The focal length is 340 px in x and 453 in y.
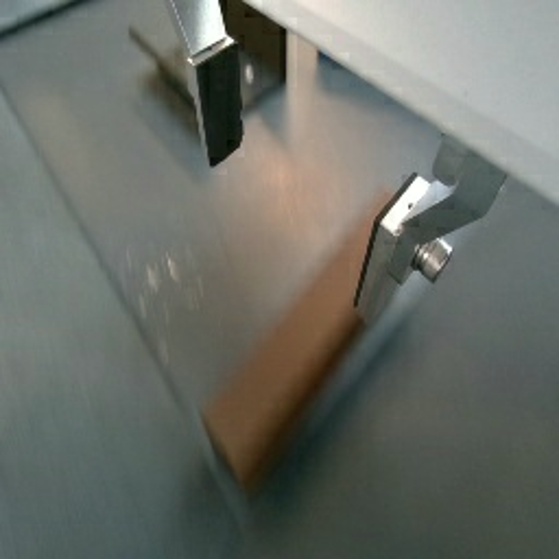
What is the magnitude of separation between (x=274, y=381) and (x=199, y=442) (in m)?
0.064

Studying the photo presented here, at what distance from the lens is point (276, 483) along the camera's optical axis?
6.85 inches

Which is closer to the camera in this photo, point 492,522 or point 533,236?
point 492,522

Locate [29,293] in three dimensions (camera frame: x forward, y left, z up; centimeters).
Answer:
(18.7, 13.5, -0.6)

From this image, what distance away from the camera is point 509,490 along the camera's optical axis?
17.5 centimetres

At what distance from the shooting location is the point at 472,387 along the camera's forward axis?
0.198 metres

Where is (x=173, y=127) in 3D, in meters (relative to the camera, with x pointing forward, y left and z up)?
(0.324, 0.095, 0.109)

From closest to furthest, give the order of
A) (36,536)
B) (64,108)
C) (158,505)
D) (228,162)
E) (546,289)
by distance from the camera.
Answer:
(36,536) < (158,505) < (546,289) < (228,162) < (64,108)

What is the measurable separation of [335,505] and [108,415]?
11.7 centimetres

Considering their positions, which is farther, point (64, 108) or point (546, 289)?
point (64, 108)

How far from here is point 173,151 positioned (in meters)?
0.308

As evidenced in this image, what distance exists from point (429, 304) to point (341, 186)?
103mm

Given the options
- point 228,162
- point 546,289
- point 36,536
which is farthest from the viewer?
point 228,162

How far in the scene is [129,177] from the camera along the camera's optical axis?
0.966ft

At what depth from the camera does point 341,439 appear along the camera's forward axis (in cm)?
18.5

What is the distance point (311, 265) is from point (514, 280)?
13.8cm

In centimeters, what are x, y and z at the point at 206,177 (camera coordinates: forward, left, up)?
(29.2, 5.7, 6.5)

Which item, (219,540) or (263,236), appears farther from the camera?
(263,236)

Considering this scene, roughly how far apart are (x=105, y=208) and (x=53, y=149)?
0.291 ft

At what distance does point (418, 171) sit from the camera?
0.290m

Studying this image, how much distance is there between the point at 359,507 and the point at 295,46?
1.167ft

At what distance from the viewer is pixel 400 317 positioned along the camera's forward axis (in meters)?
0.221

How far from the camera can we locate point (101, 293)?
0.219 metres
